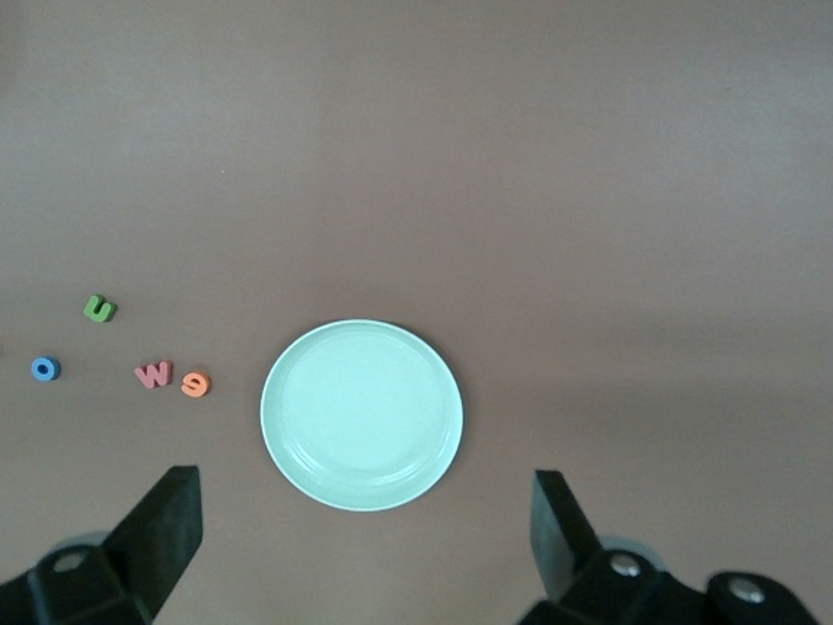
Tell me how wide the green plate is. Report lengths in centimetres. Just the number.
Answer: 19.8
